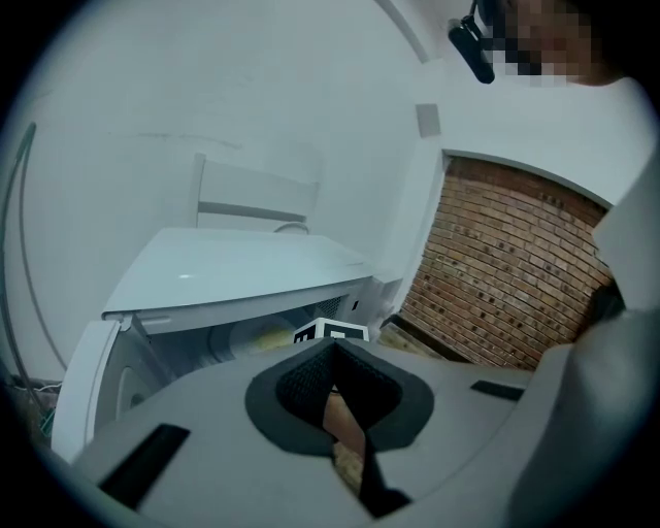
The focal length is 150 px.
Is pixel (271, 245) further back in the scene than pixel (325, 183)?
No.

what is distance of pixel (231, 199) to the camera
Around 33 centimeters.

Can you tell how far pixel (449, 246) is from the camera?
Around 92 centimeters.

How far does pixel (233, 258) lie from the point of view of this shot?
Around 21 centimeters.

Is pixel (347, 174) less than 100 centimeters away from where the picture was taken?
Yes.

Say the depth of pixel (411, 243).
Around 93 centimeters.

